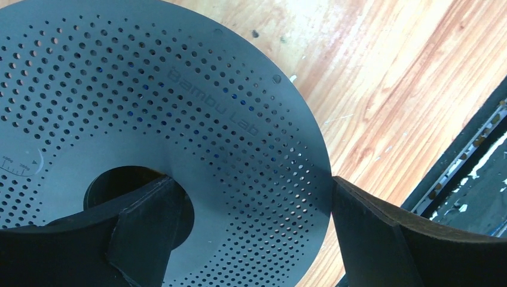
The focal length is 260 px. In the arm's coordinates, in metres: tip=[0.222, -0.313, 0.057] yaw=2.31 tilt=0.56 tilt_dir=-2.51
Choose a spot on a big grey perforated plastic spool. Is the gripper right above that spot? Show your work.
Big grey perforated plastic spool: pixel (138, 88)
Where the gripper would land: (256, 178)
Error right in the picture ≈ -0.051 m
Error up in the picture ≈ 0.053 m
Picture right, in the arm's axes = (cos(yaw), sin(yaw)) = (cos(2.31), sin(2.31)) = (-0.674, 0.739)
Picture up, in the arm's axes = (-sin(yaw), cos(yaw)) = (-0.739, -0.674)
Move = error right × picture right + error up × picture up = -0.051 × (-0.674, 0.739) + 0.053 × (-0.739, -0.674) = (-0.005, -0.073) m
New position = tip + move = (0.222, -0.313) + (-0.005, -0.073) = (0.217, -0.386) m
Length of the move = √((-0.005)² + (-0.073)²) = 0.073 m
Lined up (within 0.02 m)? 0.073 ≥ 0.02, so no
